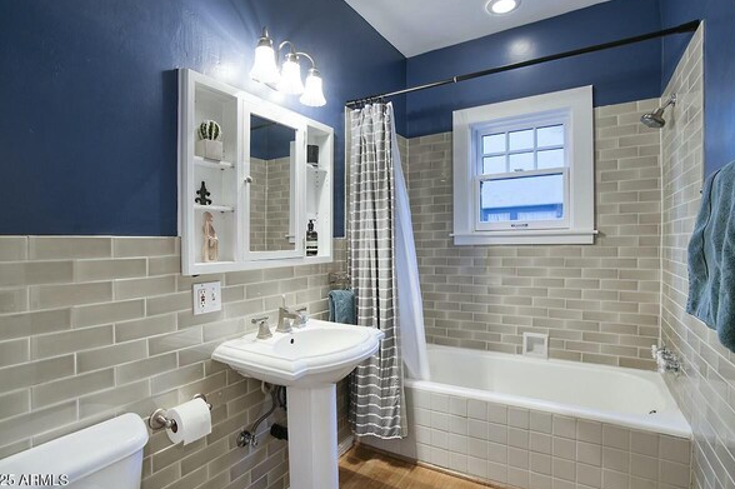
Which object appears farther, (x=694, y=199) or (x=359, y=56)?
(x=359, y=56)

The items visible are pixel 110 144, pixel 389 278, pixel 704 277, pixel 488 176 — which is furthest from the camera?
pixel 488 176

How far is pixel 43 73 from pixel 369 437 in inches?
92.8

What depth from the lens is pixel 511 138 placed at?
2.65 meters

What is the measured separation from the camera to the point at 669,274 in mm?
1957

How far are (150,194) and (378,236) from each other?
121 cm

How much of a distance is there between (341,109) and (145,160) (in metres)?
1.30

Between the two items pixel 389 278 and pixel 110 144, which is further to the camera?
pixel 389 278

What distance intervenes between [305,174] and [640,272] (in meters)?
2.21

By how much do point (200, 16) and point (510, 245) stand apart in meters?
2.30

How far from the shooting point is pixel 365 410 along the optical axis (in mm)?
2156

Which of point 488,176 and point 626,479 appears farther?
point 488,176

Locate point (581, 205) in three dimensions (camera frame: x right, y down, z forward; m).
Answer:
(1.47, -0.27, 2.33)

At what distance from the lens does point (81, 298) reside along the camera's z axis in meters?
1.12

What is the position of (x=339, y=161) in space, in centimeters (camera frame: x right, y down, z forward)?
(-18, -54, 226)

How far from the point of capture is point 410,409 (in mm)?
2153

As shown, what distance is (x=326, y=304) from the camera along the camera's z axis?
7.08 ft

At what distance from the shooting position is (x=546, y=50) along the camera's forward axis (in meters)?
2.44

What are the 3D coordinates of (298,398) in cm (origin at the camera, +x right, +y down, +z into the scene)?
(-30, 66, 154)

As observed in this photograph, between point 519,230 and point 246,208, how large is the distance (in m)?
1.91

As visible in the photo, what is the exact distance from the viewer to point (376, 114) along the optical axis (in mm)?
2174

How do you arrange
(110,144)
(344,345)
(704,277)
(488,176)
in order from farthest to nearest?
(488,176) > (344,345) > (110,144) > (704,277)

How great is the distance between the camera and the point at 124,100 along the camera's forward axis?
47.9 inches
